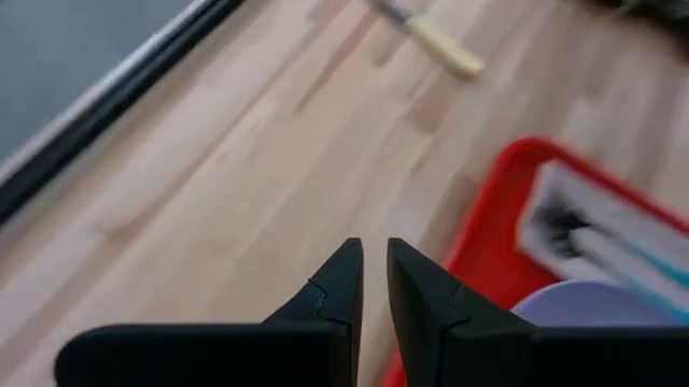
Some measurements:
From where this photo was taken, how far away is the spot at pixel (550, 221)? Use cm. Around 36.7 cm.
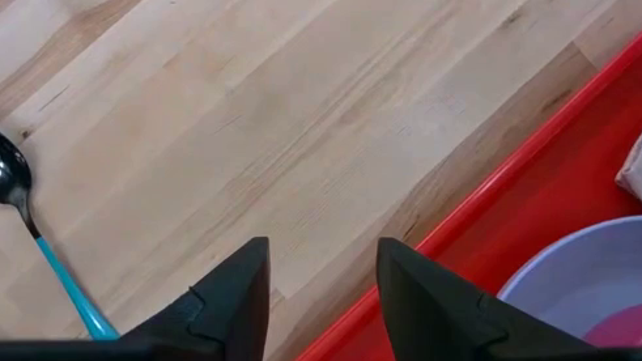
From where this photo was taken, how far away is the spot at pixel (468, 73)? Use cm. Around 31.2 cm.
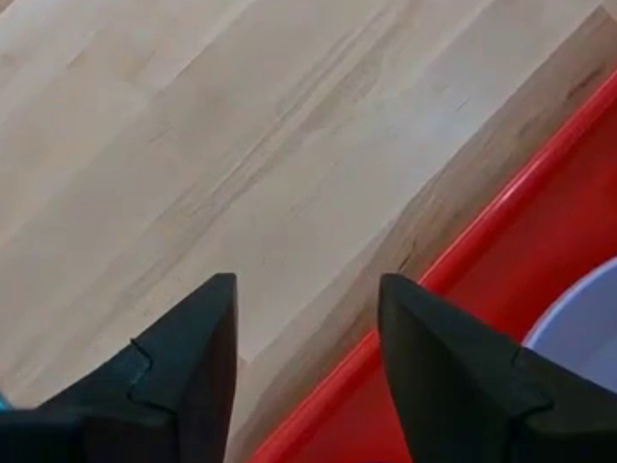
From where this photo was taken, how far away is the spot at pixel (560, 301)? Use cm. Around 28.4 cm.
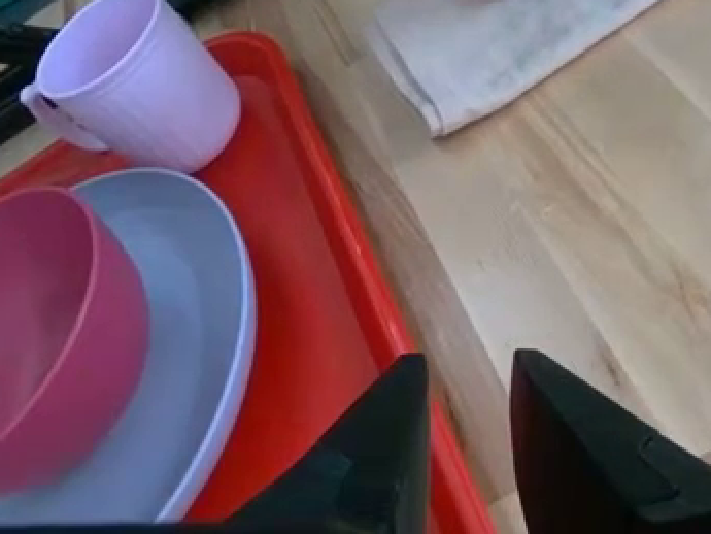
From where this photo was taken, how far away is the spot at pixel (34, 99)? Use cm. Around 41.6 cm.
